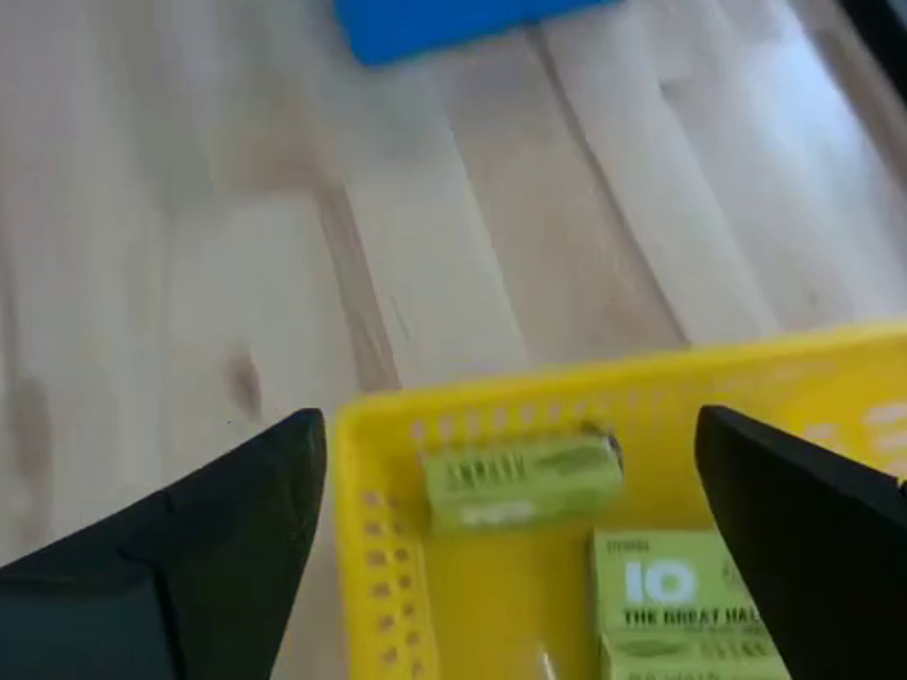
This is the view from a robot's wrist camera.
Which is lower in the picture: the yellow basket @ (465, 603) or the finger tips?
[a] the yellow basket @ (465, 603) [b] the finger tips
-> a
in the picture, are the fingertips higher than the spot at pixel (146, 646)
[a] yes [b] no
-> a
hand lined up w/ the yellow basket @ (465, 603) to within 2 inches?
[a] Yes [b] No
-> b
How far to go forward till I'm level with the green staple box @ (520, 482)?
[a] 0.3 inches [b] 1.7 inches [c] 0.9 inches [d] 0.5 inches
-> b
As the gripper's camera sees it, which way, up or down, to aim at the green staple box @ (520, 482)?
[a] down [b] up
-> a
